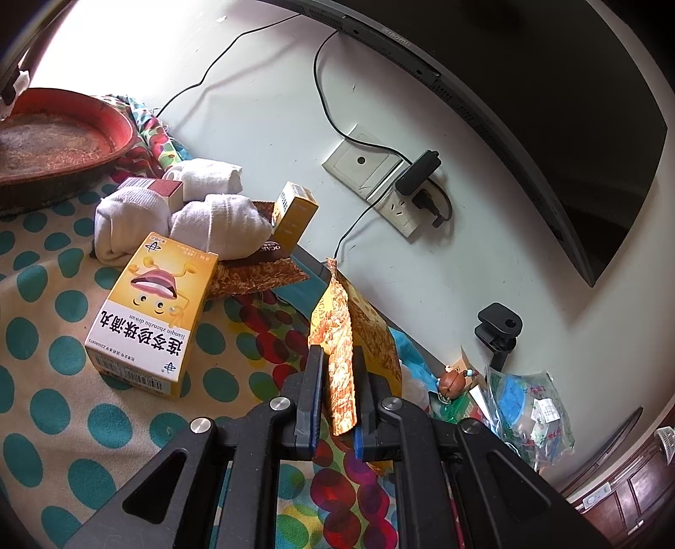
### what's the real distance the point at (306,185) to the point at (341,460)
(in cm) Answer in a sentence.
The direct distance between the point at (306,185) and the point at (341,460) works out to 33.2 centimeters.

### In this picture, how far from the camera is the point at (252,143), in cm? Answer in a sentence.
From where the picture was taken, the point at (252,143) is about 32.6 centimeters away.

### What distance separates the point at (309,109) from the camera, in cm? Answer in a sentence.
The distance between the lens and the point at (309,109) is 30.2 centimeters.

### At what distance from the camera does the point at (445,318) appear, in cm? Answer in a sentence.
Looking through the camera, the point at (445,318) is about 40.4 centimeters away.

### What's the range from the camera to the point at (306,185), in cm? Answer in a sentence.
Measured from the camera, the point at (306,185) is 34.7 centimeters away.

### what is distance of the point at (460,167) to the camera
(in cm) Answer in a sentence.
The point at (460,167) is at a depth of 31.0 centimeters.

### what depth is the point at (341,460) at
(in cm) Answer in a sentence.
From where the picture was taken, the point at (341,460) is about 14.2 centimeters away.

